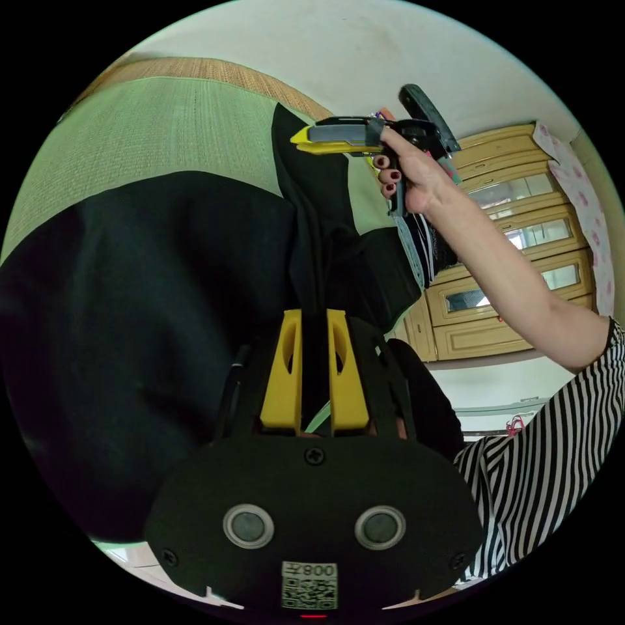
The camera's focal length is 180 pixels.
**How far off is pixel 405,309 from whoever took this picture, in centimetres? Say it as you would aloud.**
Forty-nine centimetres

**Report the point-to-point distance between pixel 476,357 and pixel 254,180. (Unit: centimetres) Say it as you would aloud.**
Two hundred four centimetres

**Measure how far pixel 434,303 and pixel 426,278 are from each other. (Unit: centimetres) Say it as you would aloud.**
Ninety-four centimetres

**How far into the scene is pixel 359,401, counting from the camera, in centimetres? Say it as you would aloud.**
Seven centimetres

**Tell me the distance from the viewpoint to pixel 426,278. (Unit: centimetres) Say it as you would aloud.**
Seventy centimetres

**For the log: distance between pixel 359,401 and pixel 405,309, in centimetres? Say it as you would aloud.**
Forty-nine centimetres

